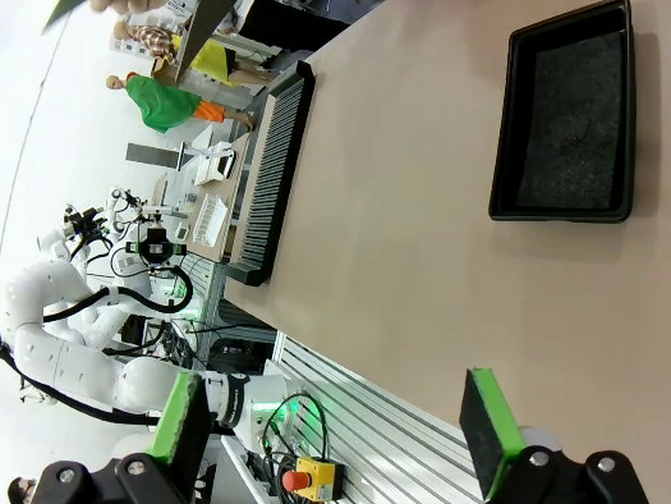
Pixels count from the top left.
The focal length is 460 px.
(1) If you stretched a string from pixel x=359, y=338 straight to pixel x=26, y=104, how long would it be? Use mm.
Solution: Around 5286 millimetres.
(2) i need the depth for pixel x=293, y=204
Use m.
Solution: Looks like 0.889 metres.
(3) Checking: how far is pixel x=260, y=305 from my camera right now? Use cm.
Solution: It's 94.5 centimetres away.
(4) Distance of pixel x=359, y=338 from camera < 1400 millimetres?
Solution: Yes
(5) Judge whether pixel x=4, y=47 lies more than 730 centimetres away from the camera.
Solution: No
